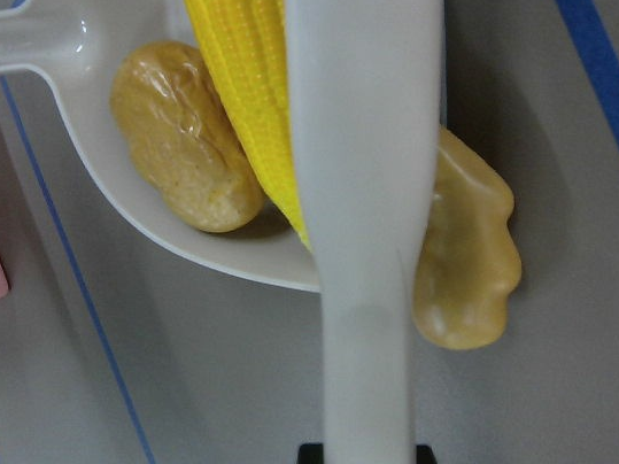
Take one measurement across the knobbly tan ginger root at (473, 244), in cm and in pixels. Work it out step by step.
Physical size ≈ 6.8 cm
Edges: (456, 349), (487, 164)
Size in pixels = √((487 − 456)² + (349 − 164)²) = 188 px
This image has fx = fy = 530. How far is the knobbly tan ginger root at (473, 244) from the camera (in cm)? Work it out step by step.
Depth = focal length × physical size ÷ size in pixels = 530 × 6.8 ÷ 188 = 19.2 cm
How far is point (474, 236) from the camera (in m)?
0.186
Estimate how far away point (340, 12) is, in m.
0.111
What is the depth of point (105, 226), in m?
0.379
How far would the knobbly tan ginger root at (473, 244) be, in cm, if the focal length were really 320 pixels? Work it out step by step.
Depth = focal length × physical size ÷ size in pixels = 320 × 6.8 ÷ 188 = 11.6 cm
